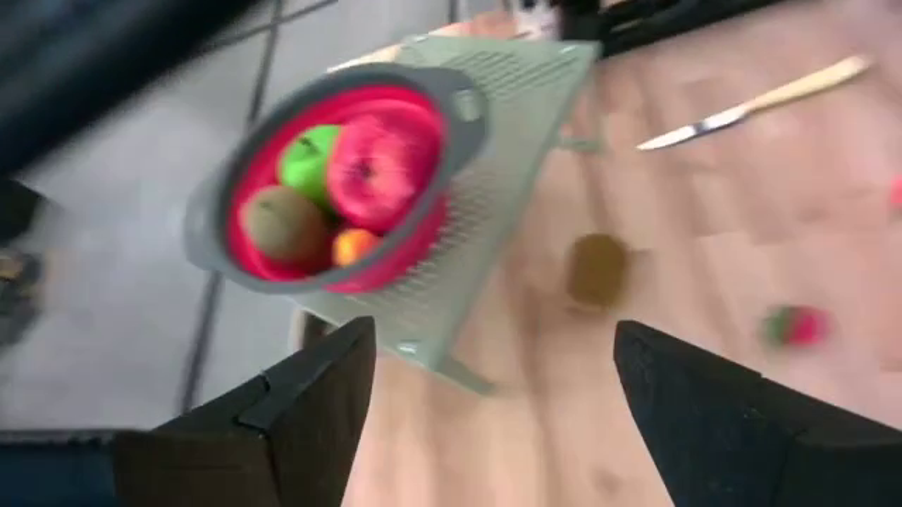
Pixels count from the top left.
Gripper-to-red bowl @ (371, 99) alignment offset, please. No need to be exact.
Roughly 80 mm left and 50 mm up.
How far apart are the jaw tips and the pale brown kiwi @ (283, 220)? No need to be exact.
235 mm away.
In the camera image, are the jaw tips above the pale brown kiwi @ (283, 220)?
No.
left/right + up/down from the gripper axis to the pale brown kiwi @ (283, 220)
The gripper should go 125 mm left and 25 mm down.
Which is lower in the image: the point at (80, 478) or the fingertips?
The point at (80, 478) is lower in the image.
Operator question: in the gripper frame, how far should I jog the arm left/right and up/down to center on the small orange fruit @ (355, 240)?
You'd move 75 mm left and 35 mm down.
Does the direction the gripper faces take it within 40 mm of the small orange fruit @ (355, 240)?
No.
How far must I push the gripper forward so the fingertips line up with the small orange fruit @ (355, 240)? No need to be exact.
About 184 mm along the axis.
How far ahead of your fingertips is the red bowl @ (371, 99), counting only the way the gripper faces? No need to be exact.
Around 299 mm to go.
